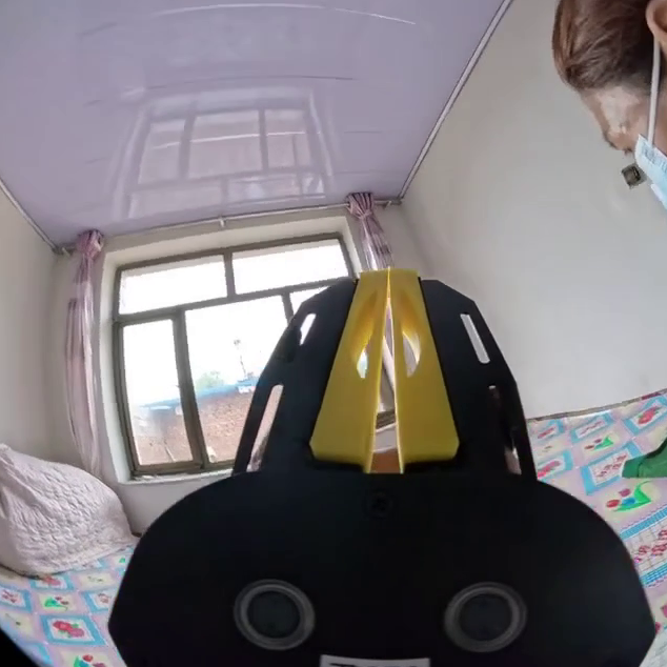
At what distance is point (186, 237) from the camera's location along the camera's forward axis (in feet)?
8.23

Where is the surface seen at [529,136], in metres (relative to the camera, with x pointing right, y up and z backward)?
(1.134, 1.140, -1.218)

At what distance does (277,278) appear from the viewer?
8.962ft

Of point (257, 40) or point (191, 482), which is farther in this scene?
point (191, 482)

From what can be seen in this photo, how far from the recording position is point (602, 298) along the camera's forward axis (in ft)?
3.67

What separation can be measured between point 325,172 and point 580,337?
2.26 meters

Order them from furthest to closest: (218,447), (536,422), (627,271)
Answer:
1. (218,447)
2. (536,422)
3. (627,271)

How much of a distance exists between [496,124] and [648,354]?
5.567 ft

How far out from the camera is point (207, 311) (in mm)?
2575

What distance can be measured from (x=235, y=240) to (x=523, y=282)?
2.49 m

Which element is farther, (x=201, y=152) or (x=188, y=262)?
(x=188, y=262)

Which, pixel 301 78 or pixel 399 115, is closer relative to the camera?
pixel 301 78

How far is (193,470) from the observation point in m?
2.13

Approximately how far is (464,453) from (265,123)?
2.22 meters

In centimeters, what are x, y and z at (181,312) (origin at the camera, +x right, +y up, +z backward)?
(-137.9, 13.8, -254.0)

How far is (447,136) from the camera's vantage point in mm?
1894

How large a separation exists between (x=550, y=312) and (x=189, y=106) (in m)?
2.62

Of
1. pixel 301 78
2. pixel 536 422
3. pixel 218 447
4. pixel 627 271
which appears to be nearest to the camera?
pixel 627 271

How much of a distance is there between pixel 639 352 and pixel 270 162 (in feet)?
8.93

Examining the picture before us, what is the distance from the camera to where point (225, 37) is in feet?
3.37

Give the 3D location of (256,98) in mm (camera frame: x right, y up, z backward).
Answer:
(-564, 1431, -1471)

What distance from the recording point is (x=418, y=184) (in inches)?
96.75

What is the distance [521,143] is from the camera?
1.30 metres
